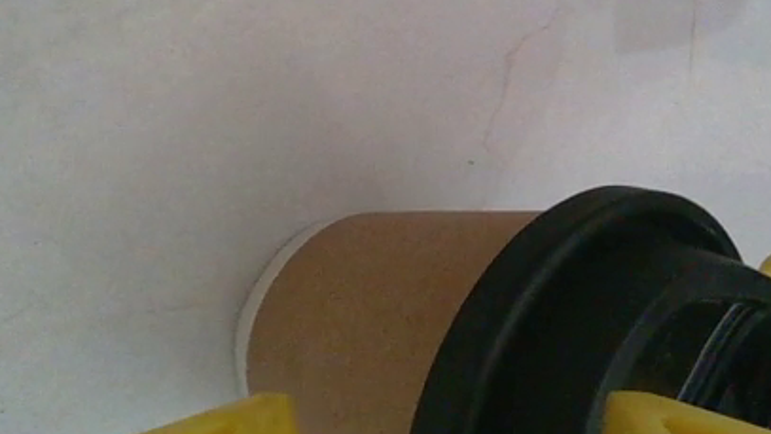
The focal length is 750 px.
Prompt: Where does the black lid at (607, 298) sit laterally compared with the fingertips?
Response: 0.023m right.

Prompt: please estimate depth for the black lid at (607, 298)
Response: 0.107m.

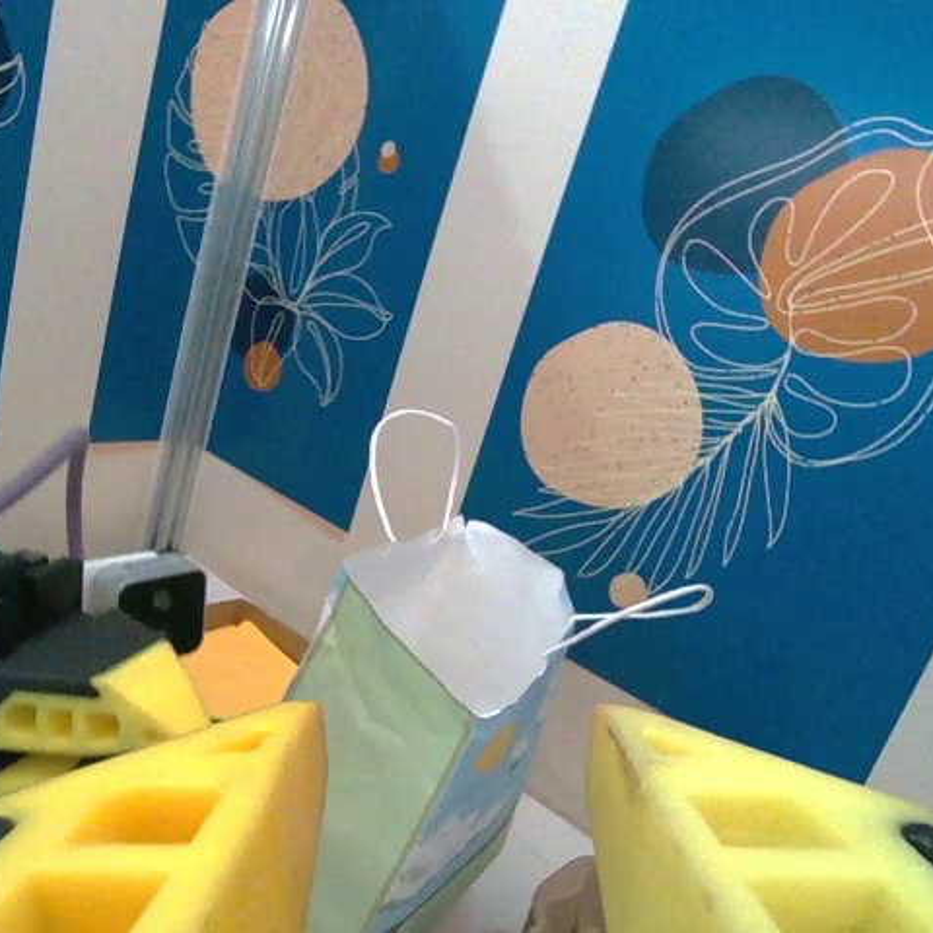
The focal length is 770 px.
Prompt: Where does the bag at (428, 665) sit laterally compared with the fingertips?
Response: 0.013m left.

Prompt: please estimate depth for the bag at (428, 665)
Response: 0.360m.

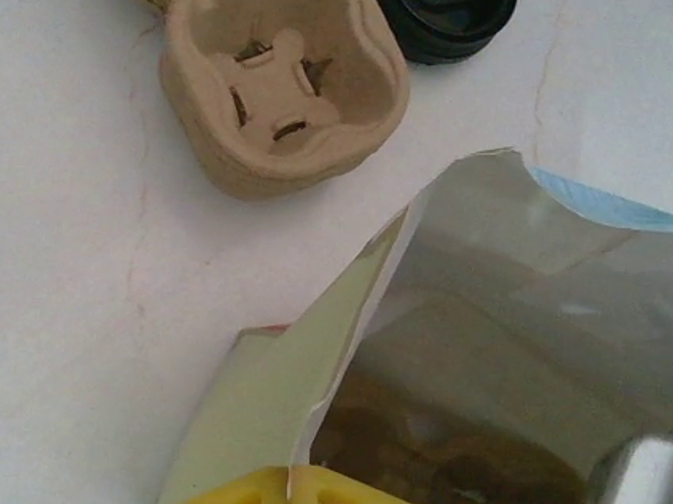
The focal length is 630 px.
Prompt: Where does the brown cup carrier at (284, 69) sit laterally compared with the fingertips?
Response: 0.001m left.

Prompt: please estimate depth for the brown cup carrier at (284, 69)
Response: 0.332m.

